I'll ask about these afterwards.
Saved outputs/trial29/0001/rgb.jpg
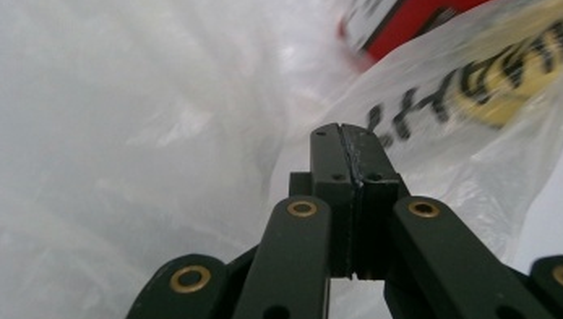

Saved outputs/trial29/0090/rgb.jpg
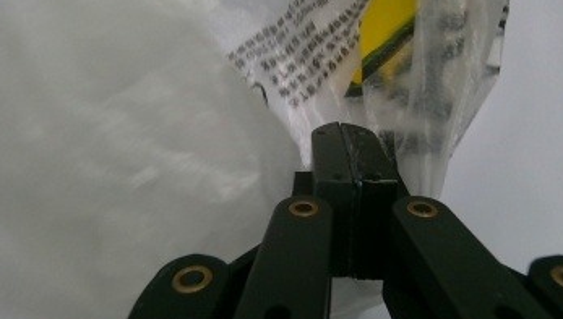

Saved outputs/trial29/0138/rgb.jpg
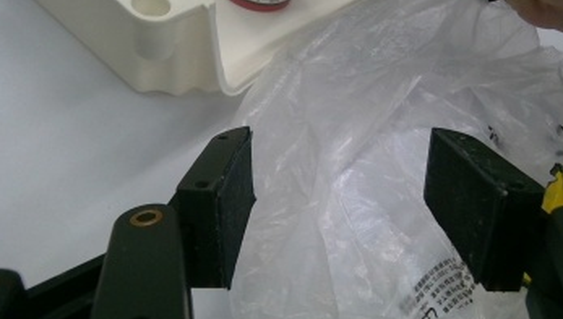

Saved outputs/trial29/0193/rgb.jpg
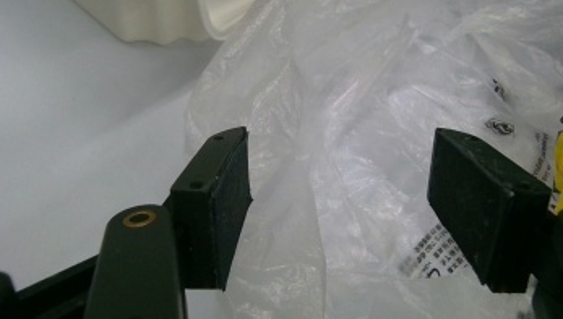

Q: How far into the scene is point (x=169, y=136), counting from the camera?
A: 7.5 inches
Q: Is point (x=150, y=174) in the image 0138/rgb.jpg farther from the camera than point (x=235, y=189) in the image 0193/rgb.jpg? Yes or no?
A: Yes
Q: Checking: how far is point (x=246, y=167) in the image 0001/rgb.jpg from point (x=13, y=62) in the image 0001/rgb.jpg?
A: 3.6 inches
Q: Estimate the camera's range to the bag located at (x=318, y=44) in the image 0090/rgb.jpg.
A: 4.7 inches
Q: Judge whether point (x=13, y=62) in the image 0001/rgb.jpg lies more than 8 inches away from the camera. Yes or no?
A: No
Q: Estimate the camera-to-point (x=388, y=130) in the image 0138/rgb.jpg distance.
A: 9.7 inches
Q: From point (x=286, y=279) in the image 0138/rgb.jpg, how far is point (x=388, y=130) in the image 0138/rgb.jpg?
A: 5.0 inches
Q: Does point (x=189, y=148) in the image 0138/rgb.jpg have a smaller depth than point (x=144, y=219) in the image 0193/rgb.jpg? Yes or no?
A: No
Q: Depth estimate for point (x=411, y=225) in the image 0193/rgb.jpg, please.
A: 7.3 inches
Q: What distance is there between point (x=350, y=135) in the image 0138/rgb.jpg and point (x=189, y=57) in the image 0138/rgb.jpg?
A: 4.3 inches
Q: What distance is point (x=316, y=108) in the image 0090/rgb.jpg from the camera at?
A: 4.0 inches
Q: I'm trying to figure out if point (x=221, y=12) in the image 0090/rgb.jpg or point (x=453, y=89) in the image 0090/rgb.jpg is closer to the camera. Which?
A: Point (x=453, y=89) in the image 0090/rgb.jpg
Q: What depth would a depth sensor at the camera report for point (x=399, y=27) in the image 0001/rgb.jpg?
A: 5.7 inches
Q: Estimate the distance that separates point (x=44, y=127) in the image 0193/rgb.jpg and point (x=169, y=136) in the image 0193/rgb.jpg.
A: 2.3 inches
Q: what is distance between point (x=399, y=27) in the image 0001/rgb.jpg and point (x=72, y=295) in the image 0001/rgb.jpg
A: 6.1 inches
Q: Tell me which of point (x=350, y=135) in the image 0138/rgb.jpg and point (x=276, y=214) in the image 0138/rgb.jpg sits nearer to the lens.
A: Point (x=276, y=214) in the image 0138/rgb.jpg
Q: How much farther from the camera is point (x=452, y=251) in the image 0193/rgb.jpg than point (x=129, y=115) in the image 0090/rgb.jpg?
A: 2.6 inches
